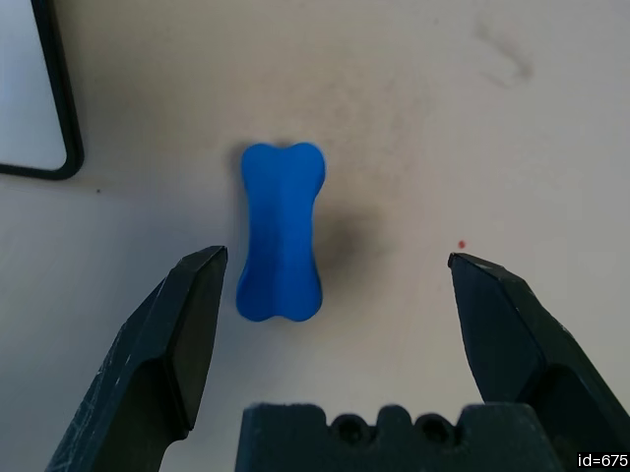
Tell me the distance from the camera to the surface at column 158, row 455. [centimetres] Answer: It's 7.9 centimetres away.
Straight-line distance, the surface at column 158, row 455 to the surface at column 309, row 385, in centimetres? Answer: 8.6 centimetres
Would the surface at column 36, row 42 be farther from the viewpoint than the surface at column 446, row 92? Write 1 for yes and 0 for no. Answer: 0
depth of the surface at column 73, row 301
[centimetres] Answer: 15.2 centimetres, roughly.
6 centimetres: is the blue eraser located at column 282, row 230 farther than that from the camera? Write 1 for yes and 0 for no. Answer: 1
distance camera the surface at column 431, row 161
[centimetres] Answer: I'd say 16.4 centimetres.
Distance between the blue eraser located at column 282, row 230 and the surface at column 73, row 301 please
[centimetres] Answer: Best guess: 8.8 centimetres.
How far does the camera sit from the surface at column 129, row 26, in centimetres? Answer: 15.7 centimetres or so.
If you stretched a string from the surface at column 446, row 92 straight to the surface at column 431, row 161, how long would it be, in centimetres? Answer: Around 3.2 centimetres, point to point.
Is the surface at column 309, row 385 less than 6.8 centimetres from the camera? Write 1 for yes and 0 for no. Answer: 0
